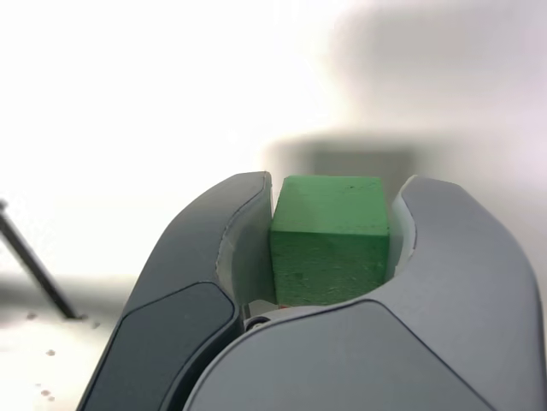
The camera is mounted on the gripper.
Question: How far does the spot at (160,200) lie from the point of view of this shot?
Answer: 22.9 cm

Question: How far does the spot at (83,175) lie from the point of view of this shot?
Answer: 22.9 cm

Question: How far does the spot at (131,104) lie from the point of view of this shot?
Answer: 19.3 cm

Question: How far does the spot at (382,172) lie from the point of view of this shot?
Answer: 19.0 cm

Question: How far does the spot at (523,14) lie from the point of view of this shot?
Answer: 13.9 cm

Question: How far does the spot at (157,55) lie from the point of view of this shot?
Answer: 17.4 cm

